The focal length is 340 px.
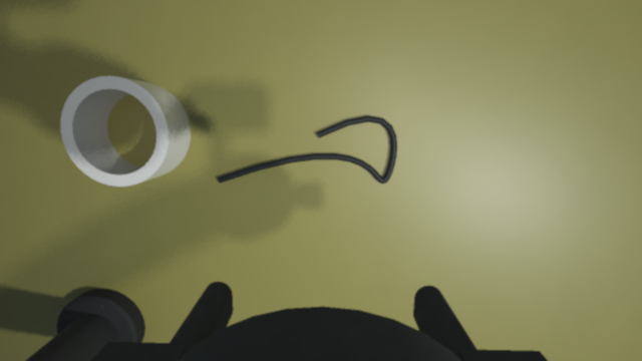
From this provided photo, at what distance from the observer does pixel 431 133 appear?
0.340 meters

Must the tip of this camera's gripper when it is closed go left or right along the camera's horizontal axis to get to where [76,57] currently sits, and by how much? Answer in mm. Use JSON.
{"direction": "left", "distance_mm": 244}

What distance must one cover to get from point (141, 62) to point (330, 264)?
0.282m

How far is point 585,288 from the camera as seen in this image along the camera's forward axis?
1.199 ft

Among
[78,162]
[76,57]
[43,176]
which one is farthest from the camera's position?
[43,176]

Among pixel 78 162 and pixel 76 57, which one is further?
pixel 76 57

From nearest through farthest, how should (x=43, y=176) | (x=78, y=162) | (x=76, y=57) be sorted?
(x=78, y=162) < (x=76, y=57) < (x=43, y=176)

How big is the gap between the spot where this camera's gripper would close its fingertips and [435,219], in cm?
25.9

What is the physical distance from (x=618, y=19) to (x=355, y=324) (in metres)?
0.413

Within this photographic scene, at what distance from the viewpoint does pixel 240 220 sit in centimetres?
36.4

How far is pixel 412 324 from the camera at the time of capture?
0.380 m

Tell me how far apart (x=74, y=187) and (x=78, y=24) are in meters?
0.164

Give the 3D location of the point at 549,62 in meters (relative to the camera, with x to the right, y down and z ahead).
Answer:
(0.218, -0.112, 0.324)

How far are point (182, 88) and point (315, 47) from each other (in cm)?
13.9

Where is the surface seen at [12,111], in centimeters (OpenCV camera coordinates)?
(-31.8, -7.1, 35.0)

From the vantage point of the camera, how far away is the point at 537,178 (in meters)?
0.345

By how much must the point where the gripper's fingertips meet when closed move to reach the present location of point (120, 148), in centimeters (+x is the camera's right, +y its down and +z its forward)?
(-20.9, -7.8, 22.7)

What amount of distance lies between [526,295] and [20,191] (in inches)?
21.96

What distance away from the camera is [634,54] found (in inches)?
12.63

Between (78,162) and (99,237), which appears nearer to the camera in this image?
(78,162)

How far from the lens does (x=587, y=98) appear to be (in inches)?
12.97

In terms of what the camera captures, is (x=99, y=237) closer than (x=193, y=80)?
No

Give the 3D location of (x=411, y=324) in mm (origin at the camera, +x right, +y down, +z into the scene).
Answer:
(101, 161, 380)

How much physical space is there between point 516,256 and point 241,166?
0.305m

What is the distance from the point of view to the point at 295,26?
0.326 meters

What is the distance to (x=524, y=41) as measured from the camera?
322 mm
